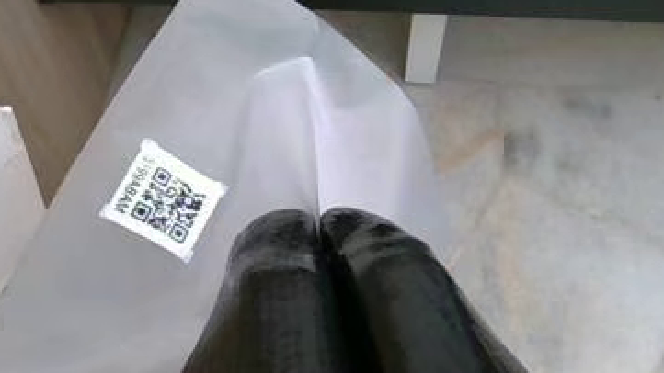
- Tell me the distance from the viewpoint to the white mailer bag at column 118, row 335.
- 0.116 meters
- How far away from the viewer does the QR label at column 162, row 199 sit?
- 0.123 meters
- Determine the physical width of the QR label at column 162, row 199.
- 0.015 meters
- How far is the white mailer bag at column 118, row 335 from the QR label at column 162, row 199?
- 0.023 meters
